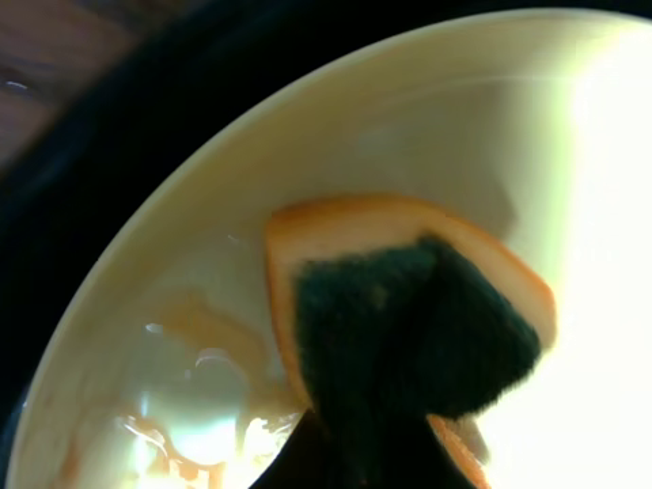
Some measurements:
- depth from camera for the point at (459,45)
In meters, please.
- Somewhere near 0.091 m.
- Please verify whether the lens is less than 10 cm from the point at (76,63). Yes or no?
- yes
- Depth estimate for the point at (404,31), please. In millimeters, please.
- Maybe 87 mm.
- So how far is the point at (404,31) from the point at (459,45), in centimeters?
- They're about 1.3 cm apart.
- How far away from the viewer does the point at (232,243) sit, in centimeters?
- The camera is 9.5 cm from the point at (232,243).
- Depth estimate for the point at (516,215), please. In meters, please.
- Approximately 0.105 m.
